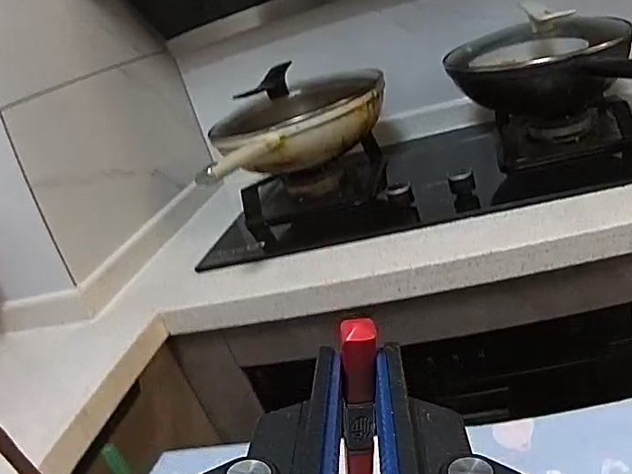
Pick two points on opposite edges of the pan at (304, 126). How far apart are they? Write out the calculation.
Physical size: about 29.4 cm
Opposite edges: (212, 127), (382, 105)
Size in pixels = sqrt((382 - 212)^2 + (127 - 105)^2) = 171 px
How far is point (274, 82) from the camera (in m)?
0.89
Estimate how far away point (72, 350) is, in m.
0.72
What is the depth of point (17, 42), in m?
0.73
